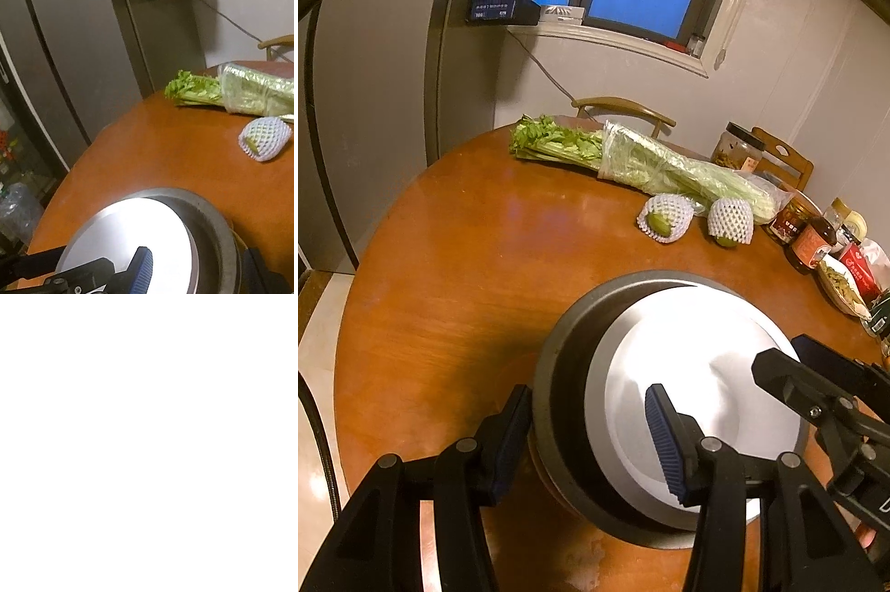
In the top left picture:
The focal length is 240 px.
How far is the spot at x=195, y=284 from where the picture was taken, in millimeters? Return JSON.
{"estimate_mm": 94}
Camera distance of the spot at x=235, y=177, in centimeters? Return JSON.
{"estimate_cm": 26.9}
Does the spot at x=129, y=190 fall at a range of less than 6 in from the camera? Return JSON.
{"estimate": false}
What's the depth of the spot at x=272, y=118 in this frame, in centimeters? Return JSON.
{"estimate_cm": 26.6}
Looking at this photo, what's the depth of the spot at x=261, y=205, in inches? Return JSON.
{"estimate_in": 8.8}
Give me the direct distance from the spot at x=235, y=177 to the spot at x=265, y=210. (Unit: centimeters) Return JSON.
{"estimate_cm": 6.2}
